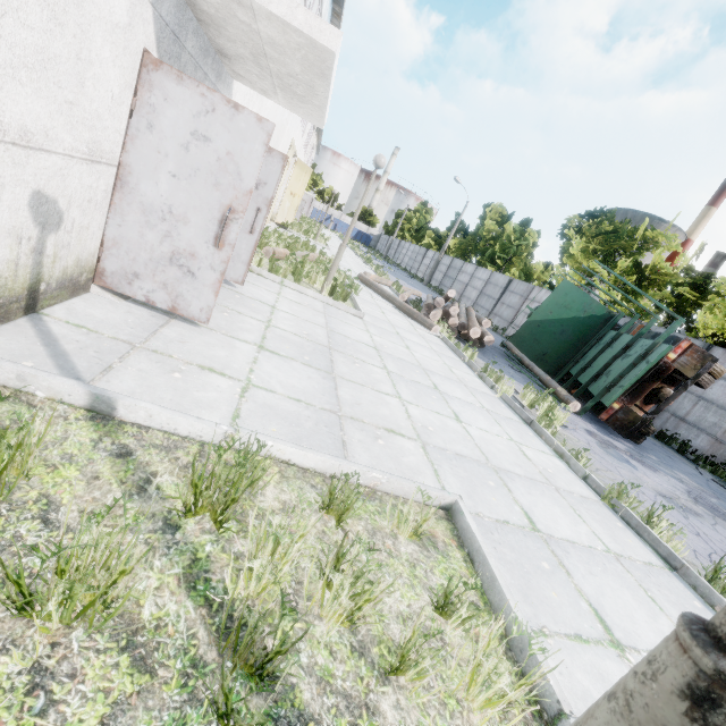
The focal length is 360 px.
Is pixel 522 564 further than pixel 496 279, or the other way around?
pixel 496 279

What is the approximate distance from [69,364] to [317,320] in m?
4.39

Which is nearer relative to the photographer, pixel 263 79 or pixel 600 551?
pixel 600 551

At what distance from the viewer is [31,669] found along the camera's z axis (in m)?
1.22

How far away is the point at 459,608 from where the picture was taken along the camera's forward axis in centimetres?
206

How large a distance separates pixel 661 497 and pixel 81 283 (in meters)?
9.17

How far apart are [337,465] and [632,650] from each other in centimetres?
249

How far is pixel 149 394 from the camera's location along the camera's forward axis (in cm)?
275

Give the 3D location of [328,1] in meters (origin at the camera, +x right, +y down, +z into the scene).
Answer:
(-1.09, -11.38, 11.43)

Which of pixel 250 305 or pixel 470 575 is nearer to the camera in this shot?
pixel 470 575

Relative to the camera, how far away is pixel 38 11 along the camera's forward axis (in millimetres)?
2043

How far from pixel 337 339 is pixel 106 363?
3.76 metres

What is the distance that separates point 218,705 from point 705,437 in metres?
16.7

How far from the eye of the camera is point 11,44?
1968mm

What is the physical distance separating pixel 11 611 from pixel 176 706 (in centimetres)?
68

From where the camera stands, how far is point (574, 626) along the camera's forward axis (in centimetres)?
256

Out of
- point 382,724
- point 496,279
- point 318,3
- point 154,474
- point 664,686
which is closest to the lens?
point 664,686

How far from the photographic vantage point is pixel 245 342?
443 centimetres

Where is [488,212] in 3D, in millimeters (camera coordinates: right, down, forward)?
(13068, -15670, 37844)

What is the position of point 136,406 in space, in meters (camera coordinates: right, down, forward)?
(-1.48, 0.29, 2.37)

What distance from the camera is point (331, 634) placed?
159 centimetres

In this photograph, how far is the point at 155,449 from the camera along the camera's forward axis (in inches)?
90.6

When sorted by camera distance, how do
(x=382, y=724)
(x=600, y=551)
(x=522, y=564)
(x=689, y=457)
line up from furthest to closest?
(x=689, y=457), (x=600, y=551), (x=522, y=564), (x=382, y=724)
